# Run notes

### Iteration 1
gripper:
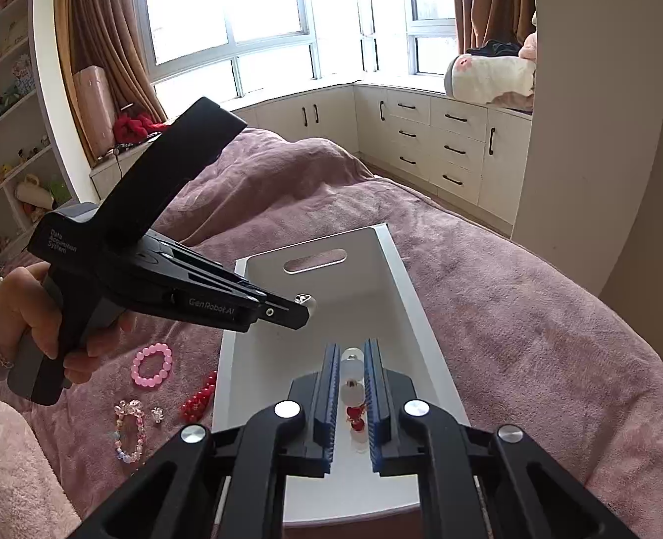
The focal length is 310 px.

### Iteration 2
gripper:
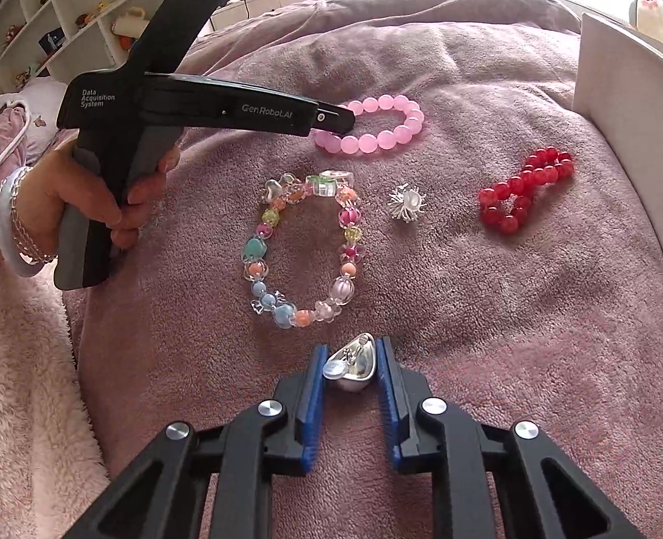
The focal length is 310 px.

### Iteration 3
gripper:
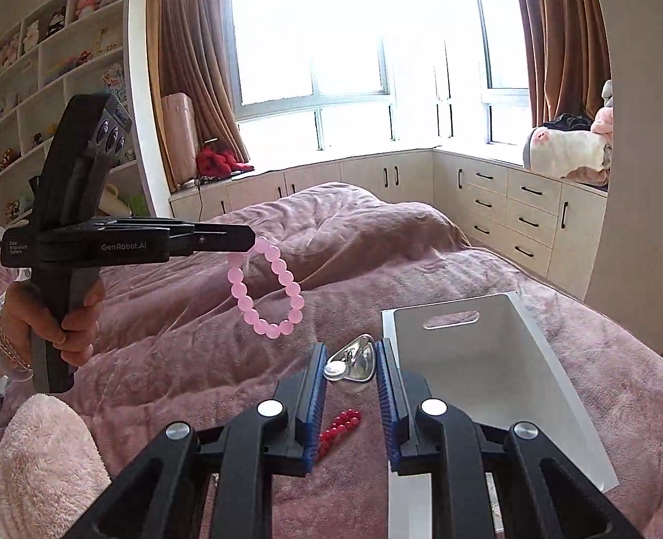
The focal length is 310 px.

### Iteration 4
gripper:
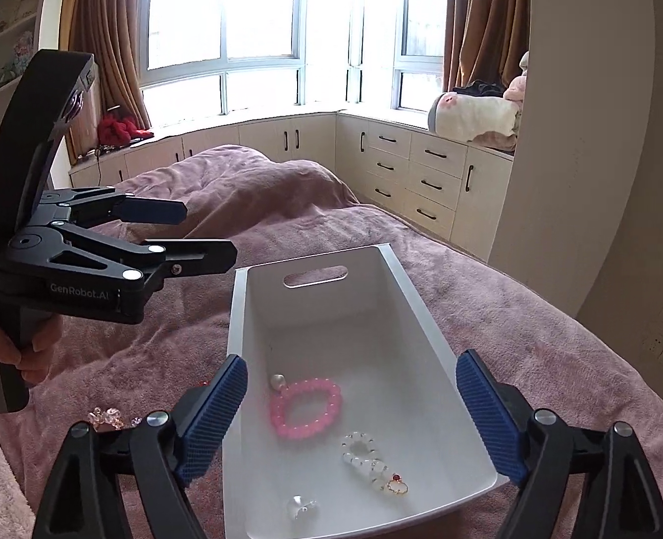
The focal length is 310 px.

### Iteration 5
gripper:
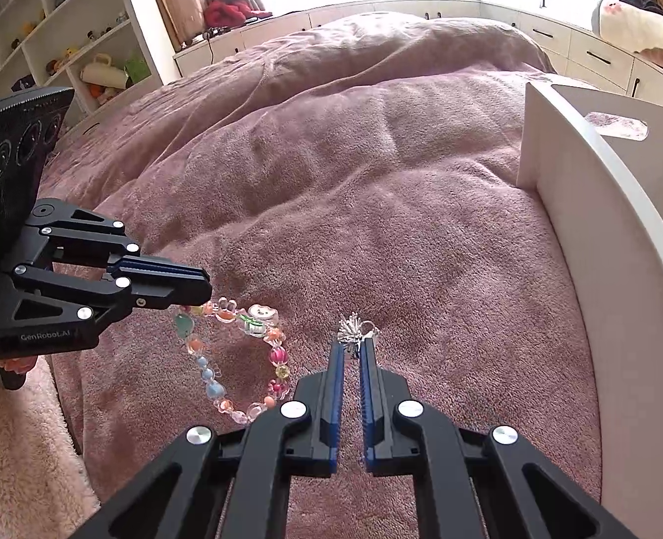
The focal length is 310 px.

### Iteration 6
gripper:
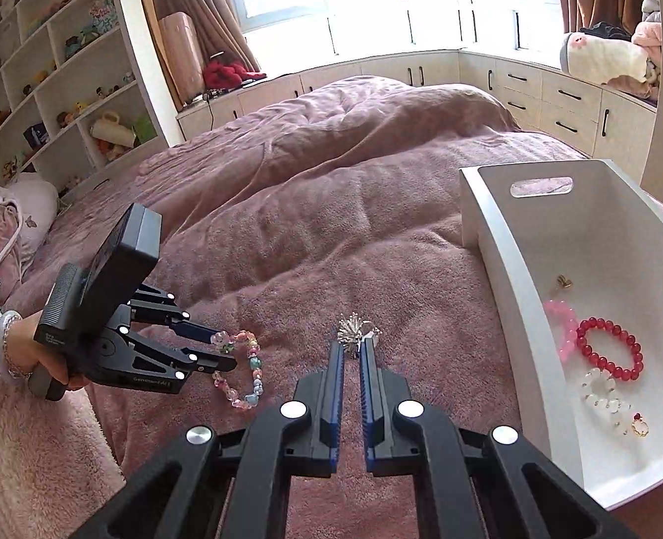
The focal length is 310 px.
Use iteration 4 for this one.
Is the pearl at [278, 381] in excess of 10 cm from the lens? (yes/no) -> Yes.
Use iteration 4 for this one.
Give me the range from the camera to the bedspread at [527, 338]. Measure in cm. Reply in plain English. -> Seen from the camera, the bedspread at [527, 338] lies at a depth of 32.7 cm.
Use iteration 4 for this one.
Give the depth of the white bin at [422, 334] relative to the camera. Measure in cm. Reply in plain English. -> The white bin at [422, 334] sits 24.8 cm from the camera.
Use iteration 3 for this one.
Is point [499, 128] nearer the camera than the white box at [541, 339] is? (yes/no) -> No.
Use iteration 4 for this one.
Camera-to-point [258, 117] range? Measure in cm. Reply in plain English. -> Point [258, 117] has a depth from the camera of 175.4 cm.
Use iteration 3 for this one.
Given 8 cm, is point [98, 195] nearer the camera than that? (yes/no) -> No.
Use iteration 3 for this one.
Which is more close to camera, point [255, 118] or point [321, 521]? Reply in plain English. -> Weighing point [255, 118] against point [321, 521] for camera distance, the nearer is point [321, 521].
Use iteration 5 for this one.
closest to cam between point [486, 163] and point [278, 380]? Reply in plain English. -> Of point [486, 163] and point [278, 380], nearest the camera position is point [278, 380].
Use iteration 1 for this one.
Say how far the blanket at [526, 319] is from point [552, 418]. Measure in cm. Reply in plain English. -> The blanket at [526, 319] and point [552, 418] sit about 12.8 cm from each other.
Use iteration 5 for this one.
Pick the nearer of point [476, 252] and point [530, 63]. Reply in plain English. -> Comparing point [476, 252] with point [530, 63], the nearer to the camera is point [476, 252].
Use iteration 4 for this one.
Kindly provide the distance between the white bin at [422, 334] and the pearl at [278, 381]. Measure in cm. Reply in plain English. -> The real-world distance between the white bin at [422, 334] and the pearl at [278, 381] is approximately 17.0 cm.
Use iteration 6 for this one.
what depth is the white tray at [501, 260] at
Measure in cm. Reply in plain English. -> The depth of the white tray at [501, 260] is 17.0 cm.
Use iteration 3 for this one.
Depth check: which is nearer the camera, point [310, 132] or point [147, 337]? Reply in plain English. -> Looking at point [310, 132] and point [147, 337], the camera sits closer to point [147, 337].
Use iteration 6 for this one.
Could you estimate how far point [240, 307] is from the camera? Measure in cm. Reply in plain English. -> Point [240, 307] has a depth from the camera of 32.2 cm.
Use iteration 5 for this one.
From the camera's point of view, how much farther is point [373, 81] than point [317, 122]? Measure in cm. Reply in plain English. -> Point [373, 81] is more remote from the camera than point [317, 122] by 5.6 cm.
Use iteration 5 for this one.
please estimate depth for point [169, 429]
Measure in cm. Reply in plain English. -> From where the picture was taken, point [169, 429] is about 15.6 cm away.
